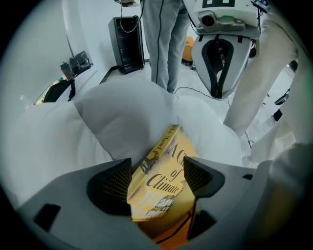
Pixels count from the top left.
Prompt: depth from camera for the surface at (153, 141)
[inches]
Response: about 6.6 inches

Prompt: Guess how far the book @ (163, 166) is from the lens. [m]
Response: about 0.137 meters

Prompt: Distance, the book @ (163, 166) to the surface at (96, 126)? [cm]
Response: about 16.0 centimeters

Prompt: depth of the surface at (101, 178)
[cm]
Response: about 4.6 centimeters

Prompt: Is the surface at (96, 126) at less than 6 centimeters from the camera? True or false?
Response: false

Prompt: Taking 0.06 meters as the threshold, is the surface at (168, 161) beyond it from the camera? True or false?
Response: true

